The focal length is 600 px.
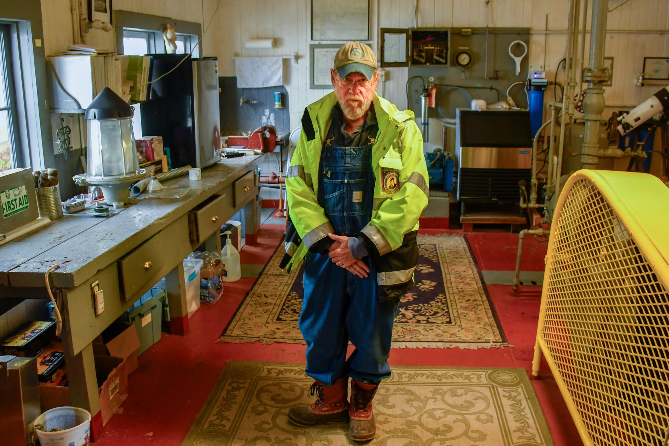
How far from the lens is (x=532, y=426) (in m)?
2.70

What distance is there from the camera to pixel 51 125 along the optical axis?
11.0 ft

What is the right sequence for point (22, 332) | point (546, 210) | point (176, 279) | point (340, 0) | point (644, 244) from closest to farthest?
1. point (644, 244)
2. point (22, 332)
3. point (176, 279)
4. point (546, 210)
5. point (340, 0)

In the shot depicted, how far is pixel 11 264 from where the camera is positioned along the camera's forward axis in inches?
93.0

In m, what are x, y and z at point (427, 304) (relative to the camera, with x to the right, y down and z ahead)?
(0.63, 0.55, 4.08)

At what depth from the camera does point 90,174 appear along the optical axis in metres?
3.26

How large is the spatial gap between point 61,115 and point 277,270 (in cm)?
198

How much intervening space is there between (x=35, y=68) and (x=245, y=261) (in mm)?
2272

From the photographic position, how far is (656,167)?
6215 millimetres

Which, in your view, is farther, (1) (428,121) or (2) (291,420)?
(1) (428,121)

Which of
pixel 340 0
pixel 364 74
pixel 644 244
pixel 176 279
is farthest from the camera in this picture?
pixel 340 0

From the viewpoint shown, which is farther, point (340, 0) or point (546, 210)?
point (340, 0)

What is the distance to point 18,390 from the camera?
2270 millimetres

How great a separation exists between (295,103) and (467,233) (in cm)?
231

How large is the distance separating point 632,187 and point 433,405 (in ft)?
4.47

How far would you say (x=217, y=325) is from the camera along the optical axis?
12.4 ft

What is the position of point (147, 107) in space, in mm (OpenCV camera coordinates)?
(-1357, -834, 4371)

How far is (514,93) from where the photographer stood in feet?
20.5

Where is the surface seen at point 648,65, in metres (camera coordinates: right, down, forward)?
(3.14, -1.58, 6.04)

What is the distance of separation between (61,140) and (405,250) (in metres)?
2.18

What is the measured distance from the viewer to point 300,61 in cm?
638

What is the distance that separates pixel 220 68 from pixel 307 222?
4.46 metres
